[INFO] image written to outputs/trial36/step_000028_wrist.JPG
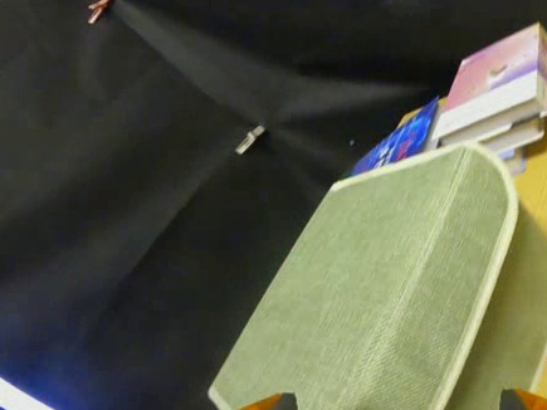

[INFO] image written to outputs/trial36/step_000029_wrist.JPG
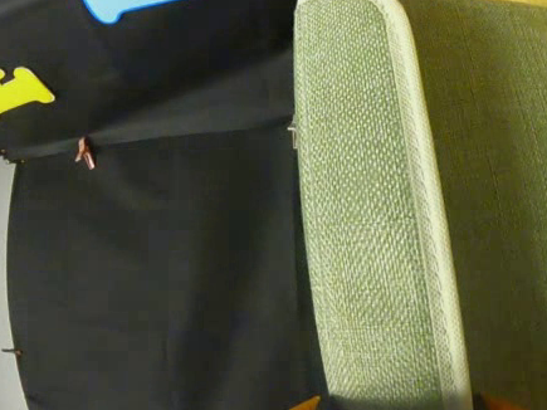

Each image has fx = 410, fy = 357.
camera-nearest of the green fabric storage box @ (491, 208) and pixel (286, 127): the green fabric storage box @ (491, 208)
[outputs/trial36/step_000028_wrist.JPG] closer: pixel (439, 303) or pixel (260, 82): pixel (439, 303)
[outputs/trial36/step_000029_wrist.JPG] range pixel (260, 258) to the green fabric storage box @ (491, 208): 94.1 centimetres
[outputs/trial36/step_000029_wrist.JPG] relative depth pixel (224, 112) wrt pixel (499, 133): 100.8 centimetres
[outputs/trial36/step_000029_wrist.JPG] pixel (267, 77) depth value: 105.5 centimetres
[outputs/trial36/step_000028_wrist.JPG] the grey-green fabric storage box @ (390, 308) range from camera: 20.8 centimetres
